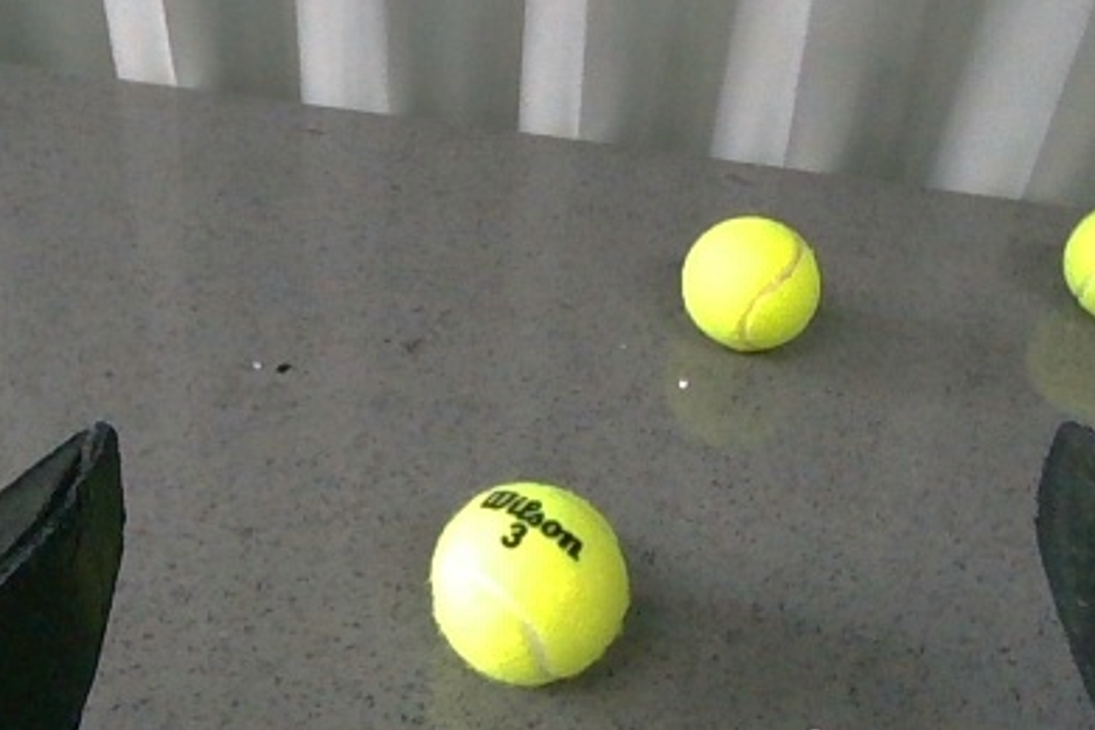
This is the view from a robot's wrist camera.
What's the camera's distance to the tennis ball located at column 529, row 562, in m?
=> Roughly 0.361 m.
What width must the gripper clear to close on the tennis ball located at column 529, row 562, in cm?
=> Around 6.5 cm, I'd say.
